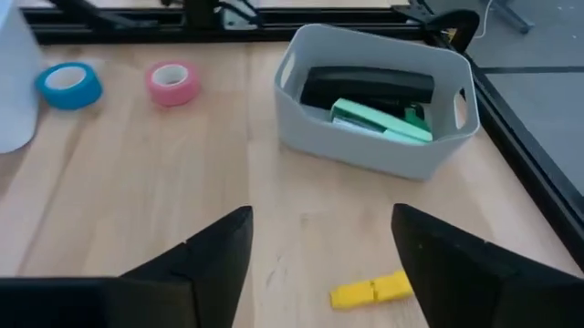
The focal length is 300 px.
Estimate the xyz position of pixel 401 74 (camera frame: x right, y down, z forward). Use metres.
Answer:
(0.127, -0.107, 0.342)

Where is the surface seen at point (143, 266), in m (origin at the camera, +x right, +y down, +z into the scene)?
(-0.032, 0.021, 0.062)

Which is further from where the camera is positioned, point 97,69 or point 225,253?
point 97,69

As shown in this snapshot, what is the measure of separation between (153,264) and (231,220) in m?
0.03

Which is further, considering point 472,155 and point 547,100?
point 547,100

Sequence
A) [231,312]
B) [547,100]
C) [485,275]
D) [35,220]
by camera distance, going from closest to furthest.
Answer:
1. [485,275]
2. [231,312]
3. [35,220]
4. [547,100]

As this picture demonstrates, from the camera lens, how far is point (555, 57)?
7.038 feet

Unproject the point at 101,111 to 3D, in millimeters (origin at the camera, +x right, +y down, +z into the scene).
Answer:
(-234, -66, 357)

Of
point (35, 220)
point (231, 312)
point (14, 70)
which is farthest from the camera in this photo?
point (14, 70)

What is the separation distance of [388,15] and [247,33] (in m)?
0.25

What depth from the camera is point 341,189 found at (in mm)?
309

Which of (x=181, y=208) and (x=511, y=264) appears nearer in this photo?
(x=511, y=264)

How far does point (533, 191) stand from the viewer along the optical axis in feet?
1.04

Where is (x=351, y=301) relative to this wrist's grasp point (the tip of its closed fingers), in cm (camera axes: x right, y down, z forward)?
(3.7, 9.1, 12.8)

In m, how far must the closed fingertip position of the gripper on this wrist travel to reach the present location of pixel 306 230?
0.18

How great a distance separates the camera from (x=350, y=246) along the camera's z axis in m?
0.27

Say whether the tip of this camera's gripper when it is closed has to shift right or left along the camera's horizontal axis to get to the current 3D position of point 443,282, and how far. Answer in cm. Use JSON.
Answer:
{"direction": "right", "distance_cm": 2.8}

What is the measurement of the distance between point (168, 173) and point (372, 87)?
0.25 m

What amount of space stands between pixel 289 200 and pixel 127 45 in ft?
1.18

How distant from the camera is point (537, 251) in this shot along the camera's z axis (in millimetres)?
279

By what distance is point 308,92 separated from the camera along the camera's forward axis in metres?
0.36

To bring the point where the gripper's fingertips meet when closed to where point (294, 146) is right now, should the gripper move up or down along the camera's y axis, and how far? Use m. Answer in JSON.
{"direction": "up", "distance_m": 0.040}

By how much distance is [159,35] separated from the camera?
442mm

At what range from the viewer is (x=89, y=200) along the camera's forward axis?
0.933ft

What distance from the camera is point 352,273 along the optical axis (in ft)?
0.84

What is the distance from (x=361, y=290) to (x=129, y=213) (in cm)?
22.3

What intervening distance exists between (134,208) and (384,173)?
10.22 inches
